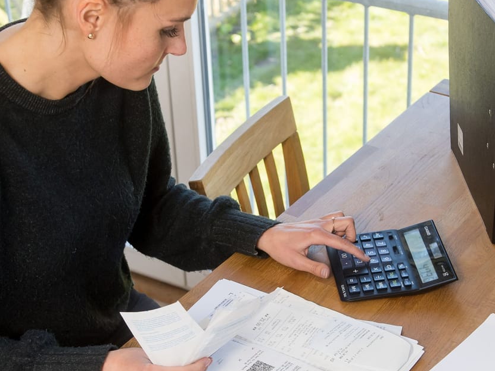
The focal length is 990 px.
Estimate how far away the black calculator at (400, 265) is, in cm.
134.4
